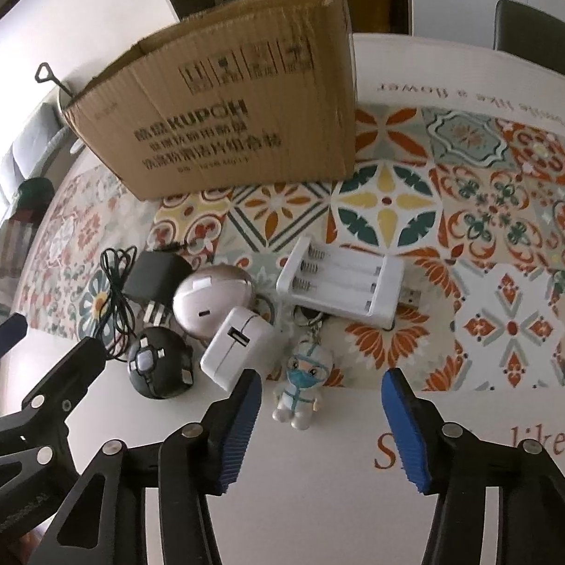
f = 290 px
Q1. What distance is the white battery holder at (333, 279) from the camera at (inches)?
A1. Looks like 7.3 inches.

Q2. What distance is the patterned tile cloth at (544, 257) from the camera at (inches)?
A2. Looks like 6.9 inches.

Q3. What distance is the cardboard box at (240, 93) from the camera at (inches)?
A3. Looks like 5.4 inches.

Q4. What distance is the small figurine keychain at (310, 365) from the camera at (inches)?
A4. Looks like 6.1 inches.

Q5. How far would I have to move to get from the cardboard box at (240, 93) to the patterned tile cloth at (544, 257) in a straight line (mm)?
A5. Somewhere around 250 millimetres.

